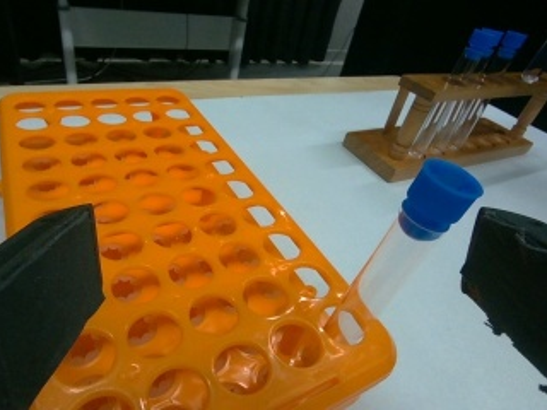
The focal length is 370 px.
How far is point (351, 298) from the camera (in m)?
0.134
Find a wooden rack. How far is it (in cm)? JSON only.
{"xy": [378, 146], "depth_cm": 34.8}
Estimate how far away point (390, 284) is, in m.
0.123
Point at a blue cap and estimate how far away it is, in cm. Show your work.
Position in the image: (443, 192)
Endpoints: (423, 225), (460, 168)
Apparent size = sqrt((460 - 423)^2 + (225 - 168)^2) = 68 px
Real size ≈ 1.8 cm
Depth = focal length * real size / apparent size = 370 * 1.8 / 68 = 9.8 cm
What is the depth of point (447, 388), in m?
0.184
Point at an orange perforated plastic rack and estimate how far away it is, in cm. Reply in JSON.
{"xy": [204, 337], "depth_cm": 12.9}
